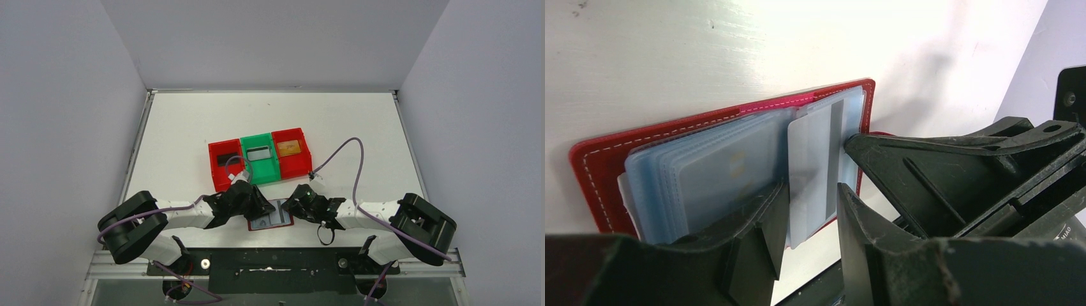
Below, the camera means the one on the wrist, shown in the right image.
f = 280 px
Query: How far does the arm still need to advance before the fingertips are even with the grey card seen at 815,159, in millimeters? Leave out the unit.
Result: 19
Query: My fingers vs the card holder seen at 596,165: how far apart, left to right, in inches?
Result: left 2.6
